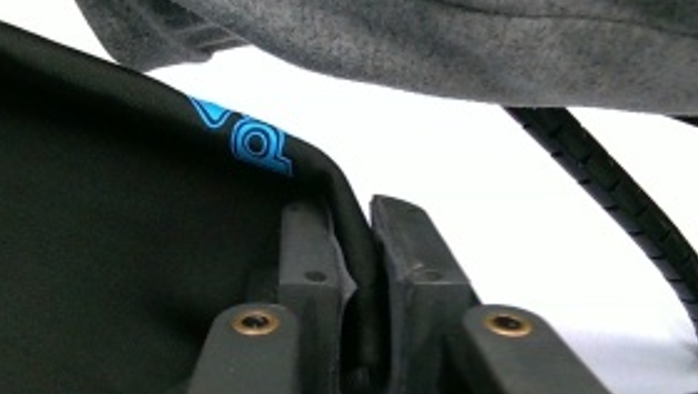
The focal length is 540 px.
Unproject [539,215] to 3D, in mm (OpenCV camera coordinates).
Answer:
(82, 8, 241)

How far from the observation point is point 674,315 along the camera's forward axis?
0.212 metres

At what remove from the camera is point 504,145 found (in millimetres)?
271

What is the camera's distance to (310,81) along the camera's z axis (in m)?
0.285

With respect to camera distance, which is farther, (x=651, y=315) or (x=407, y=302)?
(x=651, y=315)

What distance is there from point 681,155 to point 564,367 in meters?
0.266

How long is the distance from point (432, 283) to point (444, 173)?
0.172 metres

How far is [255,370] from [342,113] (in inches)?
8.47

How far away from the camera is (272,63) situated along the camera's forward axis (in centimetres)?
29.0

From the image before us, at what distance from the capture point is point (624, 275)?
22.3 cm

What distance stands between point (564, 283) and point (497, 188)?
53mm

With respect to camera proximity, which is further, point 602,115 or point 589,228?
point 602,115

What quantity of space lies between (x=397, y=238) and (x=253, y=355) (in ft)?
0.133

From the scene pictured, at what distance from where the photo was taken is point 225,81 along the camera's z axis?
27.3cm

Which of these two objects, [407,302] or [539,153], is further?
[539,153]

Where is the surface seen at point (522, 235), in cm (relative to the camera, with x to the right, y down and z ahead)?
(7.2, 1.6, 23.0)

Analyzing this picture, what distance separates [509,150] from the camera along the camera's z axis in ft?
0.881

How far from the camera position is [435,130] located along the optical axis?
0.887ft

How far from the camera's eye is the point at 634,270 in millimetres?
226

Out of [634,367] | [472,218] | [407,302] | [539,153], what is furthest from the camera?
[539,153]

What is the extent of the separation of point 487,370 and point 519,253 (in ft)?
0.549

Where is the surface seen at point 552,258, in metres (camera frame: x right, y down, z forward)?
(0.082, 0.025, 0.223)

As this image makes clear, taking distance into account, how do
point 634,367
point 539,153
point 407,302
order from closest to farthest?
point 407,302, point 634,367, point 539,153
